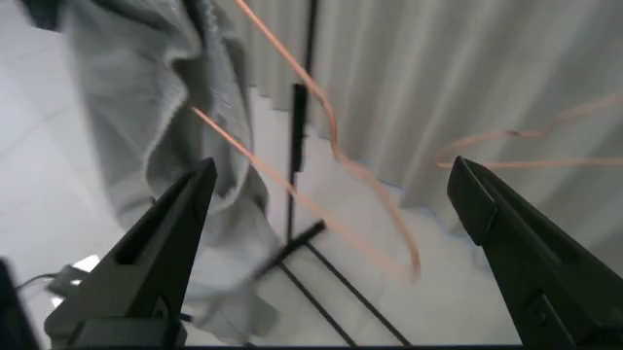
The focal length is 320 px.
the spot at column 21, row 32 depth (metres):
2.26
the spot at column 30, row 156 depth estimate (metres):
1.44
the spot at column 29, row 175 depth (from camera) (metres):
1.36
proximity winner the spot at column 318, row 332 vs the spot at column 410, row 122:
spot at column 318, row 332
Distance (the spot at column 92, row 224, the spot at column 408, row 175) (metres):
1.32
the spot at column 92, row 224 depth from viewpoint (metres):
1.23
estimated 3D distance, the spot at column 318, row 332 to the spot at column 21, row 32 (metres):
2.90
